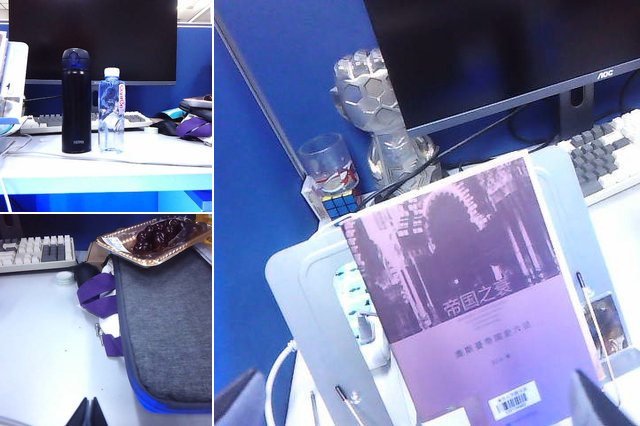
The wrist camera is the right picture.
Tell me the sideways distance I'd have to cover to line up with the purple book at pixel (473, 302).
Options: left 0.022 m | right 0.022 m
right 0.022 m
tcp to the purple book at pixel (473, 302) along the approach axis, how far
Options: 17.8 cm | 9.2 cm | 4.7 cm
17.8 cm
